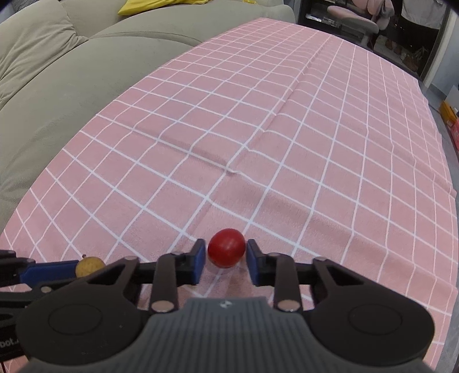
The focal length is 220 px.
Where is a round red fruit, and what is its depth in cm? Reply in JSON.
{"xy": [227, 248], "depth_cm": 15.4}
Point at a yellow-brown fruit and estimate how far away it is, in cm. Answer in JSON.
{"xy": [89, 265], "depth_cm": 12.2}
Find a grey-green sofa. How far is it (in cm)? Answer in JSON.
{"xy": [57, 86], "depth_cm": 34.0}
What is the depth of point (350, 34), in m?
1.452
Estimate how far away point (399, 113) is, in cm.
29.6
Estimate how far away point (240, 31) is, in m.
0.465
